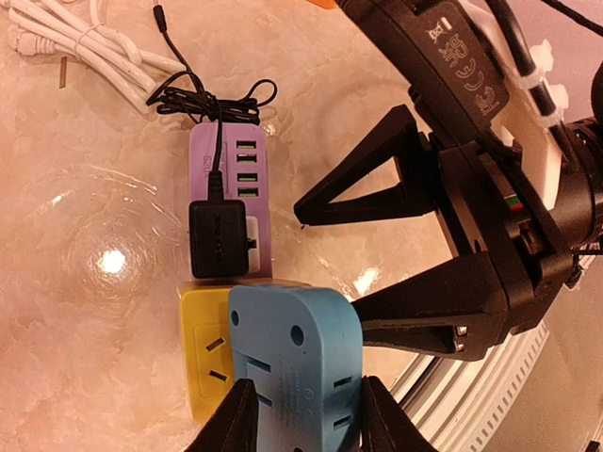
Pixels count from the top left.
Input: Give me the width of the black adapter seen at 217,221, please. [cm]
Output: roughly 2.5 cm
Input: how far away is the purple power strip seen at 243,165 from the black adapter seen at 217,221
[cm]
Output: roughly 4.9 cm
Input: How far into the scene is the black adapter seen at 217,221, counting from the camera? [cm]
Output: roughly 14.4 cm
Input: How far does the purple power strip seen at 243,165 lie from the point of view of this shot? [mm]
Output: roughly 181 mm
